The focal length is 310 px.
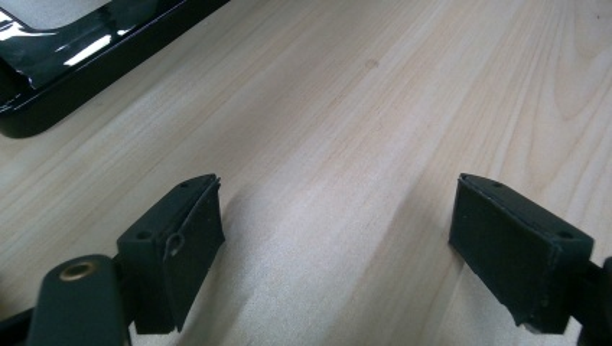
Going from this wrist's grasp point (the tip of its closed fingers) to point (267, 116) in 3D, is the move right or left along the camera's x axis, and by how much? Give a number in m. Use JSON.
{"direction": "left", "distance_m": 0.026}

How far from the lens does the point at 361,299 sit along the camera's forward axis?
0.094 metres

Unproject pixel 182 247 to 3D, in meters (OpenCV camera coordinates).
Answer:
(-0.027, 0.016, 0.067)

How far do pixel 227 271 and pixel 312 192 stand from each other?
39 mm

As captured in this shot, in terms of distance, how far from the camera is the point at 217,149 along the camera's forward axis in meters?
0.121

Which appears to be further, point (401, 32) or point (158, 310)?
point (401, 32)

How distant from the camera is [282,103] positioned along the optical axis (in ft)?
0.433

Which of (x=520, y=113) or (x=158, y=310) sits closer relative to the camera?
(x=158, y=310)

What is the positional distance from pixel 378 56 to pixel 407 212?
78 millimetres

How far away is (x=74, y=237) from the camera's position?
104mm

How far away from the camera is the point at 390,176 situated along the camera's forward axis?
0.378ft

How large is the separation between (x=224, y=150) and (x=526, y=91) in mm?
132

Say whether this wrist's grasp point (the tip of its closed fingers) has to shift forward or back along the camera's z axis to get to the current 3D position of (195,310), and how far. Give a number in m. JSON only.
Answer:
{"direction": "back", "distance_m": 0.021}

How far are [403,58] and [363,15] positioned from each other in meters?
0.036

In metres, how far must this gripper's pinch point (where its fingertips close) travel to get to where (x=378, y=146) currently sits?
0.027

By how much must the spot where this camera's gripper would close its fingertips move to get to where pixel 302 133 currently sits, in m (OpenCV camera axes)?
(-0.011, -0.023, 0.011)

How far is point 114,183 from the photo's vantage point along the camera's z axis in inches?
4.46

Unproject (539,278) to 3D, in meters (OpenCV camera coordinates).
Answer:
(0.046, 0.021, 0.061)

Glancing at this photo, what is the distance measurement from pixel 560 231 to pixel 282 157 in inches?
3.34

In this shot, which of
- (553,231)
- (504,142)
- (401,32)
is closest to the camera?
(553,231)

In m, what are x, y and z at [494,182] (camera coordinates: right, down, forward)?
(0.051, 0.002, 0.085)

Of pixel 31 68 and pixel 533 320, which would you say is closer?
pixel 533 320

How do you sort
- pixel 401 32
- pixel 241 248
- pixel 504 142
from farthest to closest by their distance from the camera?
pixel 401 32 > pixel 504 142 > pixel 241 248

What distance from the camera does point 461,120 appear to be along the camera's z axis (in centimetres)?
12.8

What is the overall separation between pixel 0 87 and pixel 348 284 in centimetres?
13.7

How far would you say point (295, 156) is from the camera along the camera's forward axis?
0.392ft

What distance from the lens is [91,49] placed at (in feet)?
0.422
